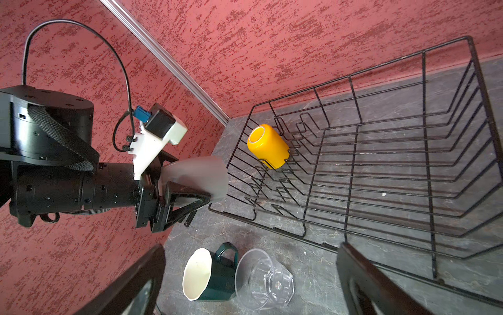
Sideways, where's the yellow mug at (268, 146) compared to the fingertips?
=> For the yellow mug at (268, 146): 0.046 m right.
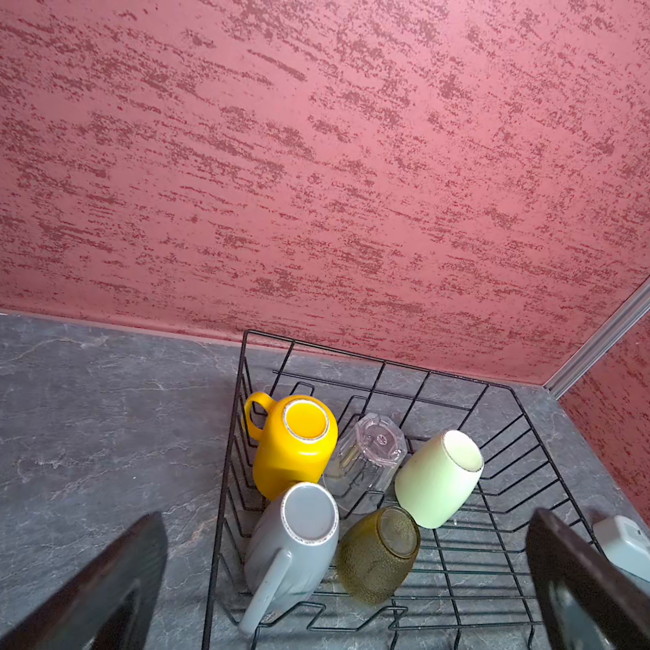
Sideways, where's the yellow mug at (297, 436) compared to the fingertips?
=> For the yellow mug at (297, 436): 0.050 m left.
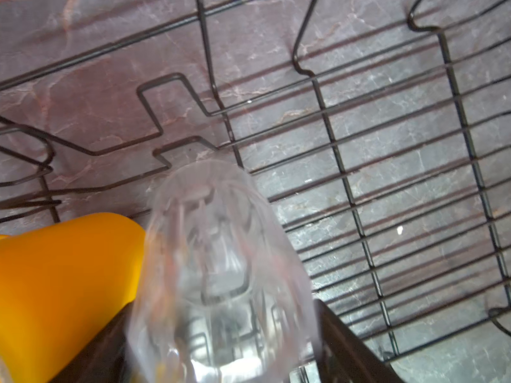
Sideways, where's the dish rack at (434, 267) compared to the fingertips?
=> For the dish rack at (434, 267): 0.199 m right.
